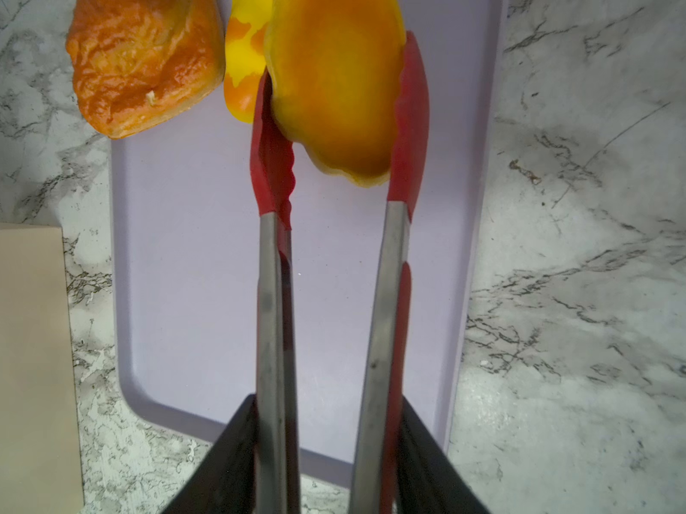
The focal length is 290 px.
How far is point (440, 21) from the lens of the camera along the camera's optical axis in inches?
6.53

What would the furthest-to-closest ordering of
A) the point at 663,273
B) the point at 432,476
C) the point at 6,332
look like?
1. the point at 6,332
2. the point at 663,273
3. the point at 432,476

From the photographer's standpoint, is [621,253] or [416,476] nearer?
[416,476]

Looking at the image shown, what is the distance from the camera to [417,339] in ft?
0.63

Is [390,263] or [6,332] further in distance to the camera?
[6,332]

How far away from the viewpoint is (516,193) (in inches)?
6.72

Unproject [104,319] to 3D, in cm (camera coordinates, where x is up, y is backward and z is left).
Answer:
(-5.4, -25.7, 22.2)

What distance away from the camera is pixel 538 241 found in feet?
0.56

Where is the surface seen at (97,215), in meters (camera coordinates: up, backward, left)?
(0.035, -0.242, 0.217)

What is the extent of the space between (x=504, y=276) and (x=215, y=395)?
0.23m

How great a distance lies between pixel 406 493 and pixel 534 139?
0.17 meters

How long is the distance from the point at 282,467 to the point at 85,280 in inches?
11.49

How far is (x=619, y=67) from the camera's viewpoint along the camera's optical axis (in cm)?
15.3

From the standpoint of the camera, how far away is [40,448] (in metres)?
0.26

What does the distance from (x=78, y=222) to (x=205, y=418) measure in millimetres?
200

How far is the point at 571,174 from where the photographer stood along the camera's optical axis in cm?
16.4

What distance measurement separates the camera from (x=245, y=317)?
0.719ft
